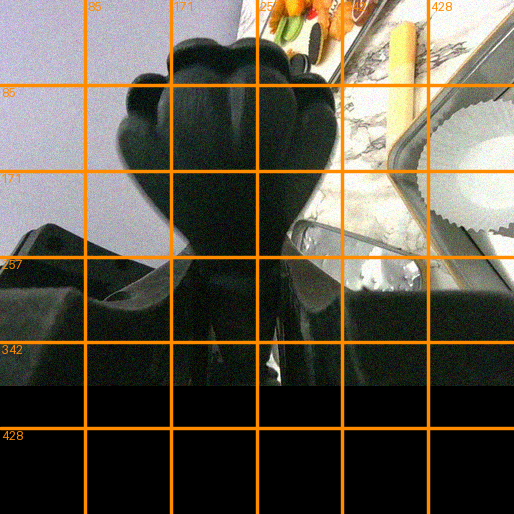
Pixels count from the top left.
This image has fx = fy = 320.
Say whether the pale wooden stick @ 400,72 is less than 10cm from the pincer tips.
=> No
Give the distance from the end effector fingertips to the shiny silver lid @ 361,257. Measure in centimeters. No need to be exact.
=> Approx. 19cm
